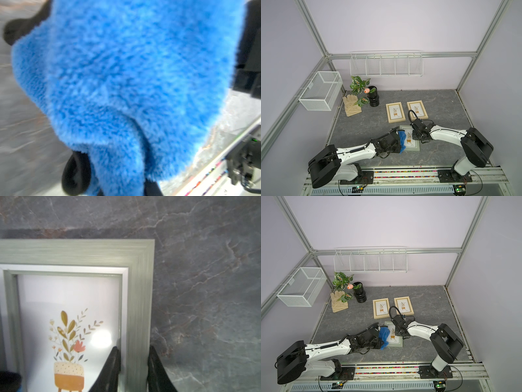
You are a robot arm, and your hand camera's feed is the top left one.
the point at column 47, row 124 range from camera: 9.5 centimetres
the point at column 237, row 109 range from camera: 27.6 centimetres
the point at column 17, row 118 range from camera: 8.5 centimetres
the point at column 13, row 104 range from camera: 8.4 centimetres
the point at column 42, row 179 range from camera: 9.5 centimetres
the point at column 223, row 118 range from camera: 24.6 centimetres
